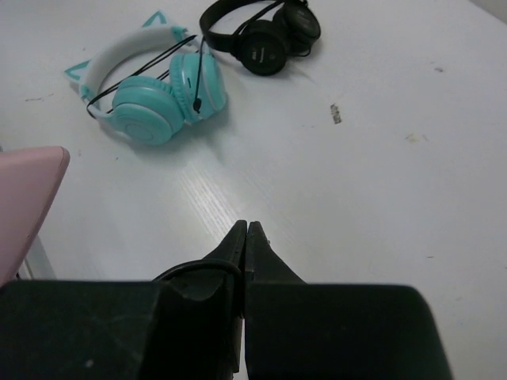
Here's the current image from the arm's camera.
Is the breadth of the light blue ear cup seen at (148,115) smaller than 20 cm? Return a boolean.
True
